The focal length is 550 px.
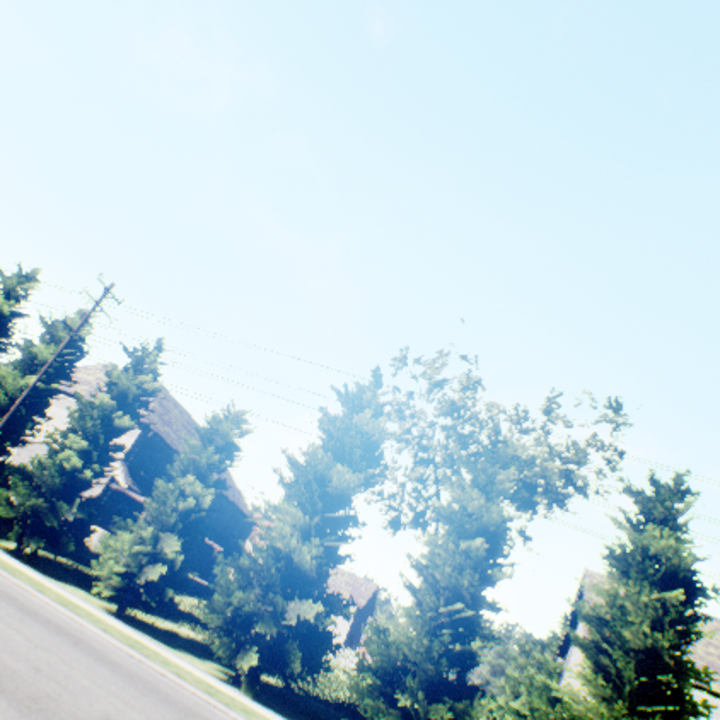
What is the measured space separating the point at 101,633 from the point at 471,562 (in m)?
11.1

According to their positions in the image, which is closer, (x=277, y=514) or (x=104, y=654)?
(x=104, y=654)

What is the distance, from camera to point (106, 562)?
19941mm

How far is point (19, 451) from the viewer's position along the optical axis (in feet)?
106

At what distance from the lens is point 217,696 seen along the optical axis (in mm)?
13853

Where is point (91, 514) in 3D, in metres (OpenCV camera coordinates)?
(-11.24, 6.48, 22.23)

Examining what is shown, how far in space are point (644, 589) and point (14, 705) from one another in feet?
50.6

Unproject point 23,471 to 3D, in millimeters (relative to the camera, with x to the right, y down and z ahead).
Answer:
(-14170, 4730, 22255)

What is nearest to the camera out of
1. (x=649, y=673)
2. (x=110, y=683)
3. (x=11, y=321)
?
(x=110, y=683)

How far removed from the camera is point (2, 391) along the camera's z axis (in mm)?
24210

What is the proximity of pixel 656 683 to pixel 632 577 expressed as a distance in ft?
9.14

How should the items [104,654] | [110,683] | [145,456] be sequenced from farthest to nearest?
1. [145,456]
2. [104,654]
3. [110,683]

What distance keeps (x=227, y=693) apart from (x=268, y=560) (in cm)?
430

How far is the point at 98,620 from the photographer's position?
16.0m

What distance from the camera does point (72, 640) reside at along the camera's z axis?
12320 millimetres

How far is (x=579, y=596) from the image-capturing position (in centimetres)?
3205

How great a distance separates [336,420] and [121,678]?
36.7ft

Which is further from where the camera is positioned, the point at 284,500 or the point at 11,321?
the point at 11,321

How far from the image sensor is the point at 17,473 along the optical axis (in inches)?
875

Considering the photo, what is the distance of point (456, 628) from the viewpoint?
57.7ft

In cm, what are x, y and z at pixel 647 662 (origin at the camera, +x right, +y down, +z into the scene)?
(821, 874, 1601)

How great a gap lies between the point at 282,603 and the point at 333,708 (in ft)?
20.9
